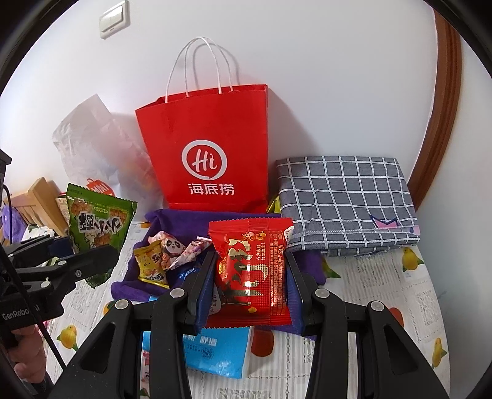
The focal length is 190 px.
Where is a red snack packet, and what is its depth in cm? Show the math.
Location: (250, 273)
Endpoints: (216, 272), (285, 273)
Size in the image = √((285 − 216)² + (273 − 272)²) = 69 px
Physical size ≈ 3.8 cm
Depth = focal length × physical size / size in the image = 190 × 3.8 / 69 = 10.5 cm
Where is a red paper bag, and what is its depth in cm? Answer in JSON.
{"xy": [205, 139], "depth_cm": 29.0}
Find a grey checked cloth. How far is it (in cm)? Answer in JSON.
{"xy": [347, 205], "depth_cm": 35.9}
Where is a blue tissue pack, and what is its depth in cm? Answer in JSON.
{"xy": [217, 351], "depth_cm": 17.9}
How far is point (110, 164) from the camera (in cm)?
28.9
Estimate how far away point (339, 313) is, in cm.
6.1
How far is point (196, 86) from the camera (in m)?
0.32
